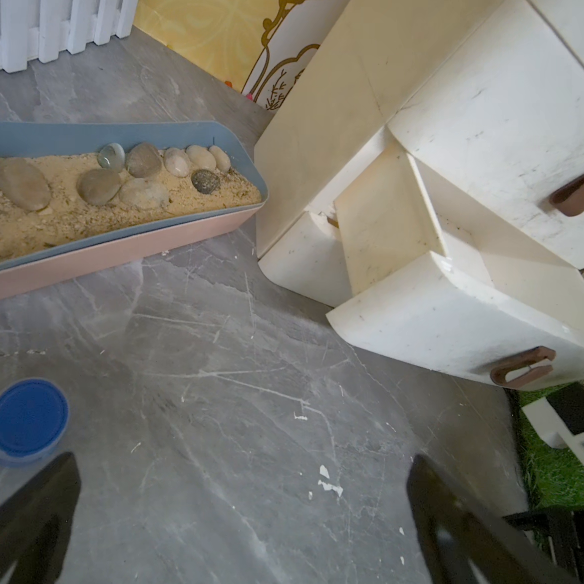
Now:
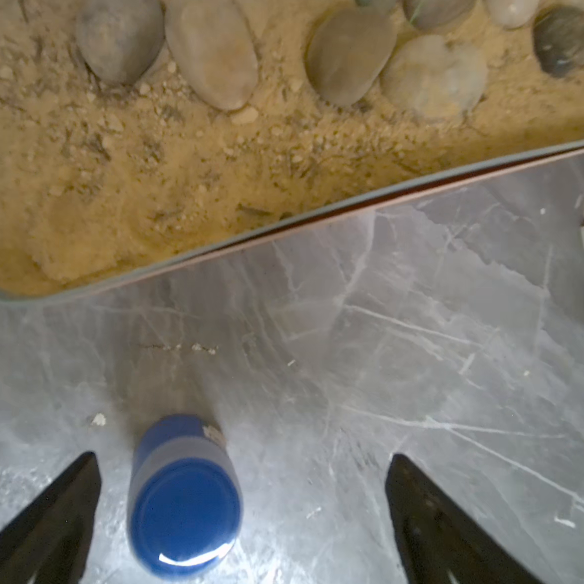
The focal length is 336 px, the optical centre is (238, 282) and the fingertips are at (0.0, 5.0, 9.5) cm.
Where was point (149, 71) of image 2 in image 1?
out of view
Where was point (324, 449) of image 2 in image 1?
[135, 402]
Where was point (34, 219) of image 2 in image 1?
out of view
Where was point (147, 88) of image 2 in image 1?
out of view
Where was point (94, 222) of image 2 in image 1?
out of view
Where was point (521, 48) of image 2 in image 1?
[187, 184]
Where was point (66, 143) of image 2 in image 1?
out of view
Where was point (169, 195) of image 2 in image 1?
[2, 246]
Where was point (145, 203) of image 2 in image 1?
out of view
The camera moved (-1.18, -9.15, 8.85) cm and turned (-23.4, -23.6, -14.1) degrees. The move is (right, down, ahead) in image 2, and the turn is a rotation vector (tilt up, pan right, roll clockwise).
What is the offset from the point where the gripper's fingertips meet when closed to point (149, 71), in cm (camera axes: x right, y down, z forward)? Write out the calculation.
Match in image 1: out of view, so can't triangulate
Depth by eye: about 10.1 cm
Right of the camera: about -2.7 cm
Down from the camera: about -6.0 cm
Offset = (right, down, depth) - fingertips = (-2.7, -6.0, 10.1) - (0.0, 5.0, 9.5) = (-2.7, -11.0, 0.6) cm
If I closed now, would that point be between the fingertips? no
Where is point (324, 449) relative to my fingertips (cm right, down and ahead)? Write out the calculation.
Match in image 1: (135, 402)
Lens distortion: small
Corrected for the turn = (135, 402) rotated by (23.4, 23.6, 14.1) degrees = (271, 248)
Shift in y = 248 - 449 = -201 px
Pixels from centre = 248 - 282 = -34 px
Depth = (focal length * move down - pixels from centre * move ahead) / shift = (336 * (-9.15) - (-34) * 8.85) / (-201) = (-3074.4 - (-300.9)) / (-201) = -2773.5 / (-201) = 13.8 cm
Right of the camera: about 3.5 cm
Down from the camera: about 6.4 cm
Offset = (right, down, depth) - fingertips = (3.5, 6.4, 13.8) - (0.0, 5.0, 9.5) = (3.5, 1.4, 4.3) cm
If I closed now, would that point be between the fingertips? no
